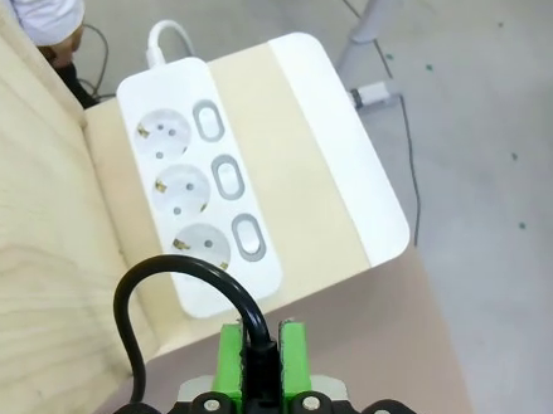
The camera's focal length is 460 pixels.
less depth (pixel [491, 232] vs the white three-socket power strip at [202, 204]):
the white three-socket power strip at [202, 204]
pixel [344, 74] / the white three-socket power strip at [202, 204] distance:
92 centimeters
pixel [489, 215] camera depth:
139 centimeters
